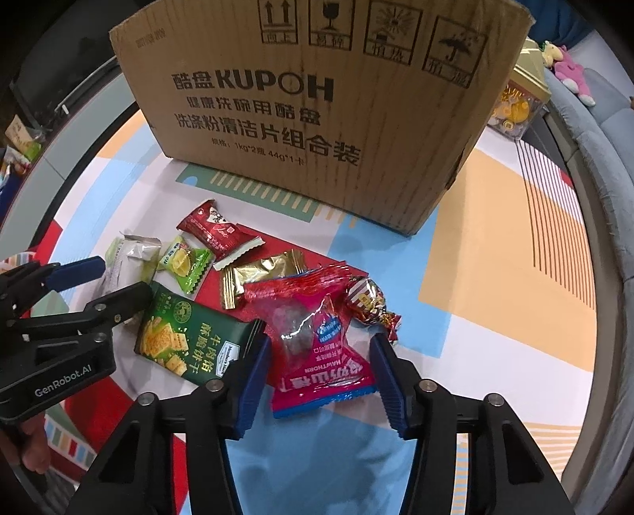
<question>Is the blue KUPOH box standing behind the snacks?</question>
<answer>The KUPOH box is there behind the snacks, but it's brown cardboard, not blue.</answer>
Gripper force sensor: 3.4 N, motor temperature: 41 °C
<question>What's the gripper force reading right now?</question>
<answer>The gripper force sensor reads 3.4 N.</answer>
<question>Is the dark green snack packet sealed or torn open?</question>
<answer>Looks sealed</answer>
<question>Estimate the true distance between the spot at pixel (493, 229) and the spot at pixel (258, 383).</question>
<answer>~20.2 cm</answer>
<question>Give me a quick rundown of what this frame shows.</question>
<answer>Black gripper jaws with blue tips reach over a colourful patterned table holding a small pile of wrapped snacks and candies, with a cardboard box behind them.</answer>
<question>How far away does the spot at pixel (267, 115) sit from the point where this was shot?</question>
<answer>~10.5 cm</answer>
